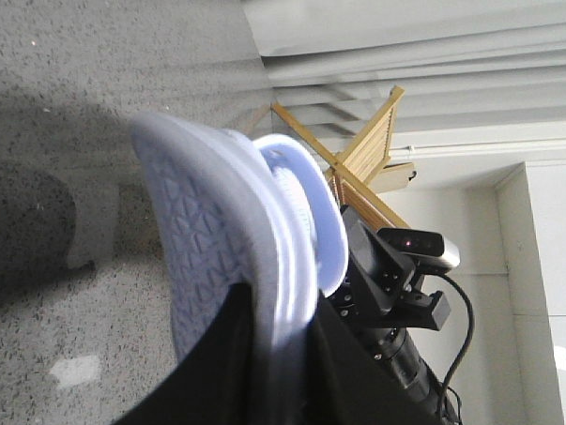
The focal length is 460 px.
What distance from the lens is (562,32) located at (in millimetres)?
853

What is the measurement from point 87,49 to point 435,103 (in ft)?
3.361

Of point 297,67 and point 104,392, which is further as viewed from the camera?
point 297,67

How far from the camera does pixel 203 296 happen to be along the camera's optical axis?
5.36 inches

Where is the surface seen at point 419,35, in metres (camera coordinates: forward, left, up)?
(0.849, -0.251, 0.328)

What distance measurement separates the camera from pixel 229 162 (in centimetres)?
11.8

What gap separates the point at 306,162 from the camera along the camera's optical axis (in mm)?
214

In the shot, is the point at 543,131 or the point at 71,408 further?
the point at 543,131

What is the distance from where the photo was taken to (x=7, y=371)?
8.53 inches

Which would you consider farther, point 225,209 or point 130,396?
point 130,396

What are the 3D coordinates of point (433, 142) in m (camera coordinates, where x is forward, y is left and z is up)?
(1.415, -0.459, 0.216)

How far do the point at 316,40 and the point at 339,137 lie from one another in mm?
518

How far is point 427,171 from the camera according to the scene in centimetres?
171.8

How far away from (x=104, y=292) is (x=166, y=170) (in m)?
0.196

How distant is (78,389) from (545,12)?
878 mm

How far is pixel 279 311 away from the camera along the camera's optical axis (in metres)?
0.096

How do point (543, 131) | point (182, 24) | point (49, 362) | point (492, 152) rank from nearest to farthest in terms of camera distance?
1. point (49, 362)
2. point (182, 24)
3. point (543, 131)
4. point (492, 152)

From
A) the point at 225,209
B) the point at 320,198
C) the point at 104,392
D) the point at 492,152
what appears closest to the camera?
the point at 225,209

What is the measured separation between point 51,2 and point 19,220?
4.85 inches

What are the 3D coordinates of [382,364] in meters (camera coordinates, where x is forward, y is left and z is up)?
(0.349, -0.073, -0.112)

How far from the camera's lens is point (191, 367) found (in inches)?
3.11

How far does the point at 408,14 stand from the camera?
77.7 cm

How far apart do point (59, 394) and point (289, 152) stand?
18.1 cm
